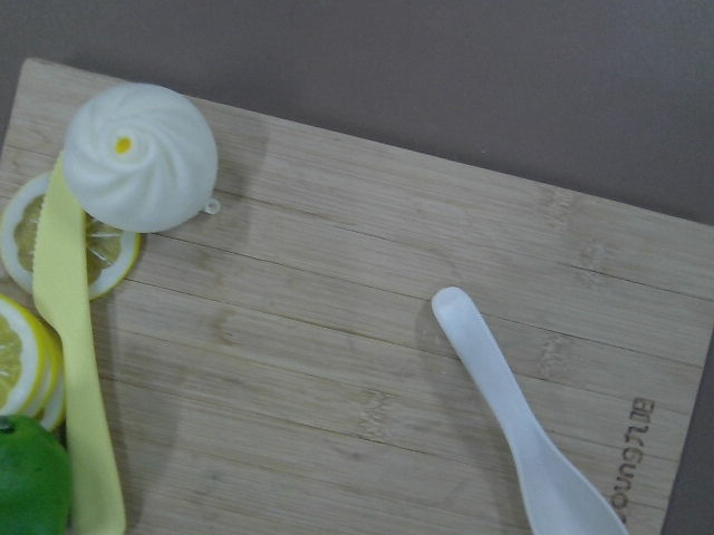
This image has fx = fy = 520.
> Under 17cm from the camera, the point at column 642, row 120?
No.
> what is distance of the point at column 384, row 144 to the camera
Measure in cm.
23.2cm.
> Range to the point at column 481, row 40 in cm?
24.6cm.
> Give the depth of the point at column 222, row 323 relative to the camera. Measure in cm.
23.1cm.
